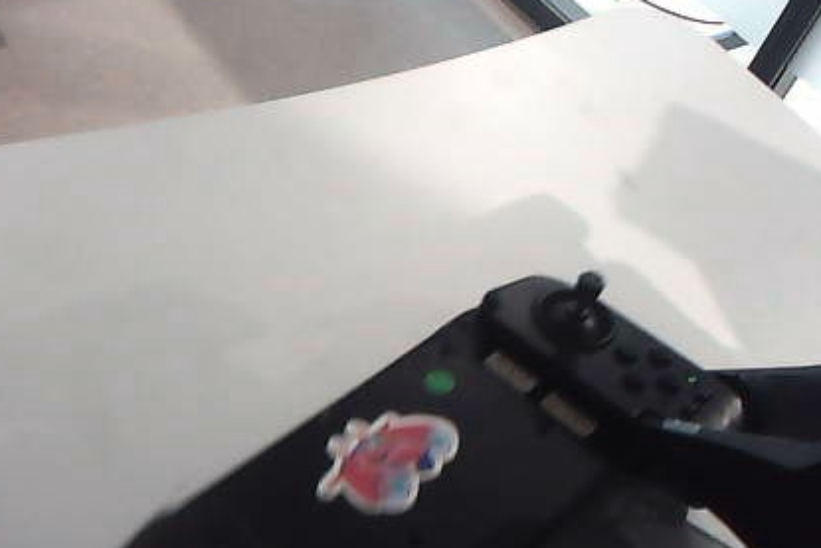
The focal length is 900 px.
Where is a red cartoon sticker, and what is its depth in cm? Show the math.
Pixel: (384, 456)
Edge pixels: (326, 447), (438, 472)
Span in the image = sqrt((438 - 326)**2 + (472 - 447)**2) = 115 px
Actual span ~ 3.7 cm
Depth = focal length * actual span / span in the image = 900 * 3.7 / 115 = 29.0 cm
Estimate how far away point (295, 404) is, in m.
0.33
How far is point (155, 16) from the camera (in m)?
1.67
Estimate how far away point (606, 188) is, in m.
0.46
